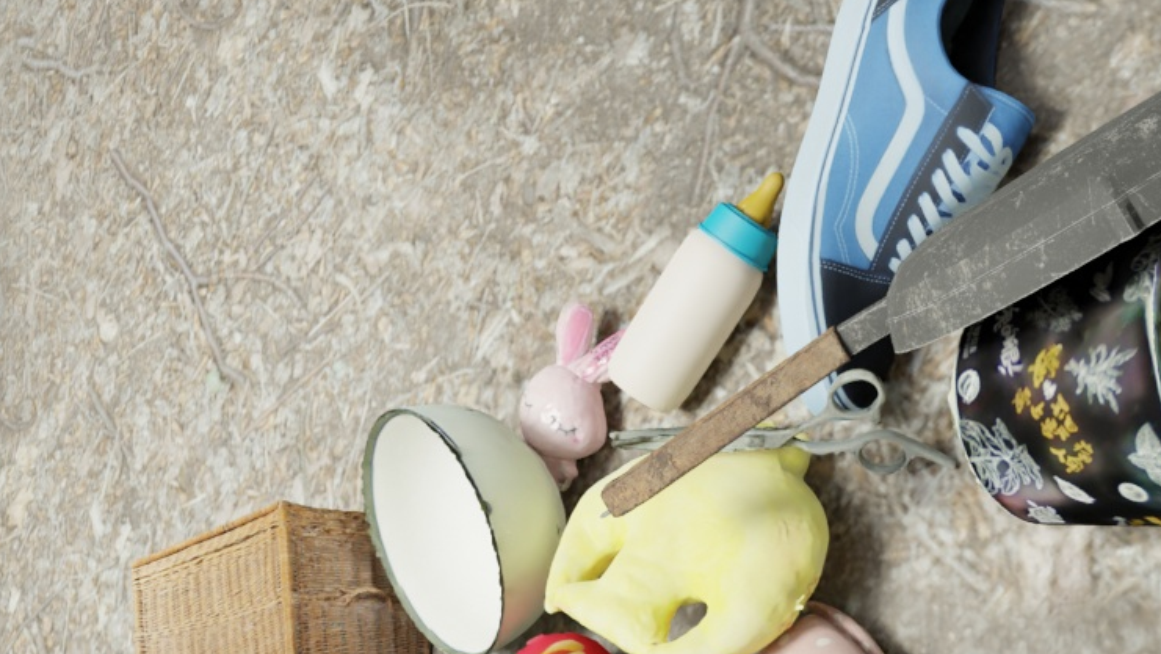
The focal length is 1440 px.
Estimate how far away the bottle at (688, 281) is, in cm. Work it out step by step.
Edge pixels: (782, 173), (635, 401)
Actual size ≈ 15.1 cm
Apparent size = √((782 − 635)² + (401 − 173)²) = 271 px
Depth = focal length × actual size / apparent size = 1440 × 15.1 / 271 = 80.2 cm
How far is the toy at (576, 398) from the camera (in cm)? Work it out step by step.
Edge pixels: (588, 305), (560, 489)
Actual size ≈ 11.1 cm
Apparent size = √((588 − 560)² + (489 − 305)²) = 186 px
Depth = focal length × actual size / apparent size = 1440 × 11.1 / 186 = 85.9 cm
